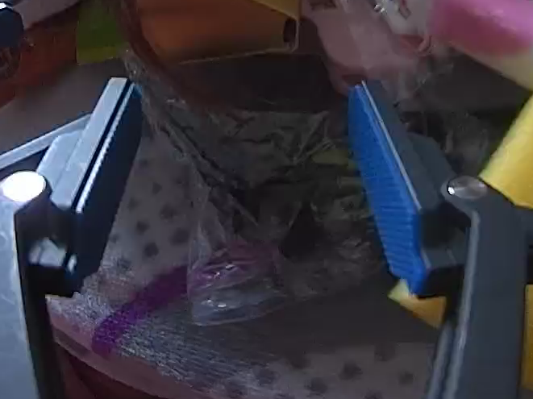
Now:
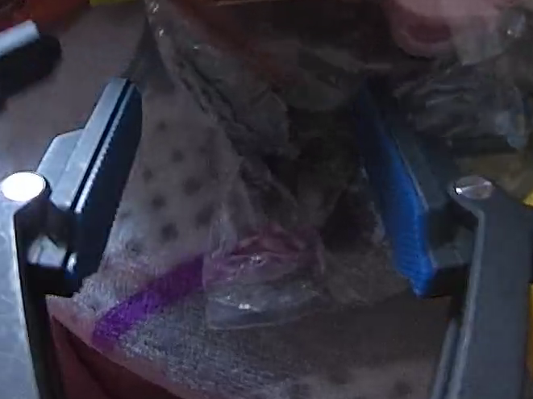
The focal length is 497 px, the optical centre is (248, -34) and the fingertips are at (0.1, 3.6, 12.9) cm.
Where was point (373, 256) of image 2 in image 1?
[327, 259]
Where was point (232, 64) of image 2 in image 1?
[198, 113]
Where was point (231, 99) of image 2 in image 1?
[199, 142]
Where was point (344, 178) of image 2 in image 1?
[299, 199]
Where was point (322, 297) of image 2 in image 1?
[284, 295]
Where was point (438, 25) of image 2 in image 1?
[361, 74]
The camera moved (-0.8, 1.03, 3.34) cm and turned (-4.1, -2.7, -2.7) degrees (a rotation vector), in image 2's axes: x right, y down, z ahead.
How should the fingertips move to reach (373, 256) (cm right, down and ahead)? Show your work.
Same point in image 1: (327, 259)
Lens distortion: too large to triangulate
Depth by eye: about 11.2 cm
Right of the camera: about 3.3 cm
Down from the camera: about 7.7 cm
From the fingertips = (right, down, depth) - fingertips = (3.3, 7.7, 11.2) - (0.1, 3.6, 12.9) = (3.2, 4.1, -1.7) cm
Between the fingers? no
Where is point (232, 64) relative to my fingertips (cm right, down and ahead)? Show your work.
Same point in image 1: (198, 113)
Lens distortion: too large to triangulate
Depth by eye: about 12.5 cm
Right of the camera = (x - centre x) * depth / focal length = (232 - 248) * 12.5 / 497 = -0.4 cm
Down from the camera = (y - centre y) * depth / focal length = (64 - (-34)) * 12.5 / 497 = 2.5 cm
From the fingertips = (right, down, depth) - fingertips = (-0.4, 2.5, 12.5) - (0.1, 3.6, 12.9) = (-0.5, -1.1, -0.4) cm
Between the fingers? maybe
